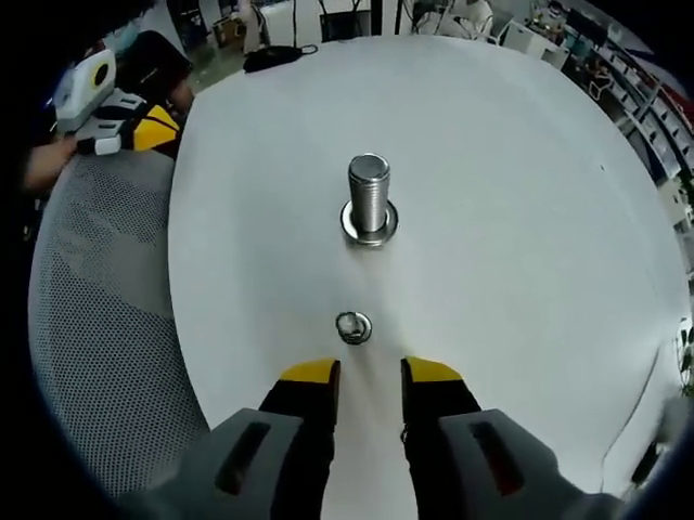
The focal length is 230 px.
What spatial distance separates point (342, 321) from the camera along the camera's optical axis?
14.1 centimetres

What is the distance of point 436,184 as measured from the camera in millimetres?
173

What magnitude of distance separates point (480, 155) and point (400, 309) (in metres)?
0.170

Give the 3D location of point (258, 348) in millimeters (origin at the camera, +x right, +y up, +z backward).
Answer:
(-67, -60, -136)

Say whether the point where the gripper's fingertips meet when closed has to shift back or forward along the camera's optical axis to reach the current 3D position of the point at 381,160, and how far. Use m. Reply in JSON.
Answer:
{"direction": "back", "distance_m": 0.030}

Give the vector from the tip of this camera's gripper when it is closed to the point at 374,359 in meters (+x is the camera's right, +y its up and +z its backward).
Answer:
(-0.001, -0.006, -0.005)

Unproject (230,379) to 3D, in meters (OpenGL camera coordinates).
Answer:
(-0.091, -0.085, -0.128)

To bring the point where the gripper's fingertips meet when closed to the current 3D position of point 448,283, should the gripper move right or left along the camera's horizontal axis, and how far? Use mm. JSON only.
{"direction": "right", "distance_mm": 50}

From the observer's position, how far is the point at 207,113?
0.244m

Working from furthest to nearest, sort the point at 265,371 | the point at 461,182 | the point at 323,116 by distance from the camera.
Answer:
the point at 323,116, the point at 461,182, the point at 265,371

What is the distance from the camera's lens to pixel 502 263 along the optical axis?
0.150m

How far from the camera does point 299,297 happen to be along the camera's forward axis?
147mm

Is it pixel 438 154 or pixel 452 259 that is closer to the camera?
pixel 452 259

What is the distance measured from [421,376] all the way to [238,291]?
133 millimetres

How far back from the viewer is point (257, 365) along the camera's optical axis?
0.432ft

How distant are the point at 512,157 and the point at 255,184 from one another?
0.260 meters

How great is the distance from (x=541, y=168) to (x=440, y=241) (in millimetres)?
178

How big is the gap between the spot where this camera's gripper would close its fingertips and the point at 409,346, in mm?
22

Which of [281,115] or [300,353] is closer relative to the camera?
[300,353]

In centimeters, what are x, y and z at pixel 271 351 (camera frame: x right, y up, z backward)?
(-5.8, -6.1, -13.5)

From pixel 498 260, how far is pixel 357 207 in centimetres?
11.4

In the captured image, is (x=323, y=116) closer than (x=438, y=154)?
No

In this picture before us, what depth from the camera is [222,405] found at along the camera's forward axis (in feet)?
0.395

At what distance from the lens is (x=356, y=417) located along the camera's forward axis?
0.394 ft

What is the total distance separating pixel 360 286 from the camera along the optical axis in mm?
148

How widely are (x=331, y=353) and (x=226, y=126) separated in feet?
0.951

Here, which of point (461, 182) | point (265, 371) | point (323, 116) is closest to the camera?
point (265, 371)
